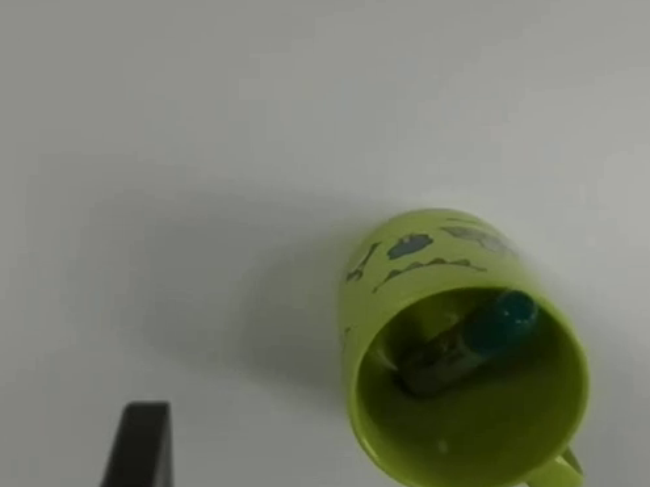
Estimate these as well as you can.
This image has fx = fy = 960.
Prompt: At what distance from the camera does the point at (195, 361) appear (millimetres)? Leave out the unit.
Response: 434

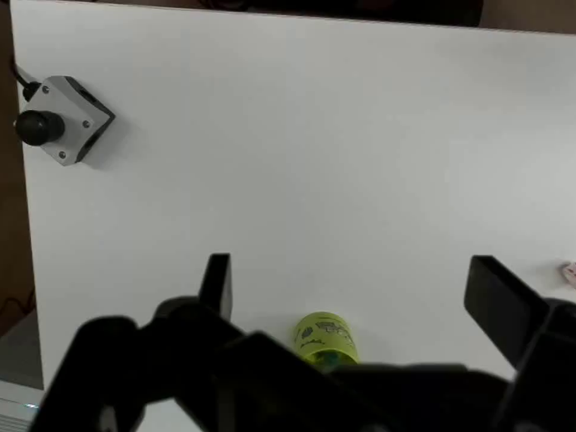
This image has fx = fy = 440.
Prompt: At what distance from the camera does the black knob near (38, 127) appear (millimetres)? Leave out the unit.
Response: 471

